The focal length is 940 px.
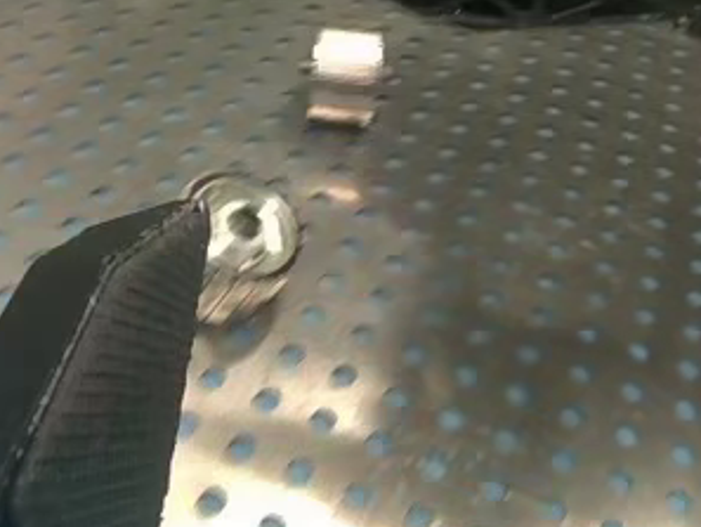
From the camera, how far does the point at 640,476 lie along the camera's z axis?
23.3 centimetres

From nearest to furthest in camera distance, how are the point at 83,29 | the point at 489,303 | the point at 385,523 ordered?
1. the point at 385,523
2. the point at 489,303
3. the point at 83,29

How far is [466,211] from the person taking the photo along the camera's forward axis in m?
0.292

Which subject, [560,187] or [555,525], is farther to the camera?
[560,187]

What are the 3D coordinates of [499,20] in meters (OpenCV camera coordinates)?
(0.034, -0.056, 0.208)

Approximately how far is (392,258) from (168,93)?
10.1 cm

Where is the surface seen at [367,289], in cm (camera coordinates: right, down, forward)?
(0.5, 0.7, 26.5)

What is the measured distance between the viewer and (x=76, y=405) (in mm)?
72

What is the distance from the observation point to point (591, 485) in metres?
0.229

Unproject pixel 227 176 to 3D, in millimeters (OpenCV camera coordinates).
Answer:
(-38, -27, 290)

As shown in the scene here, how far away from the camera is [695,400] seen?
0.250 m

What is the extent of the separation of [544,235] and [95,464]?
0.751 feet

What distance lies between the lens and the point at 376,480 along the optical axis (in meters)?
0.224

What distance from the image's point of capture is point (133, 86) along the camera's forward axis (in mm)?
314

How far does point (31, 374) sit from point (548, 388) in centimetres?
19.4

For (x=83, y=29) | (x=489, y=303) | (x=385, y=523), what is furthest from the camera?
(x=83, y=29)

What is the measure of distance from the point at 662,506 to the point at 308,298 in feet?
0.345

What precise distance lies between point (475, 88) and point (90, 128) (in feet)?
0.452

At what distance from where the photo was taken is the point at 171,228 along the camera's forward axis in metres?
0.095

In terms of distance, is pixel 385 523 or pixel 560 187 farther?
pixel 560 187

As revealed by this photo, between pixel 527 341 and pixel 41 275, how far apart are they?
0.192m

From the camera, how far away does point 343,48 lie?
11.51 inches
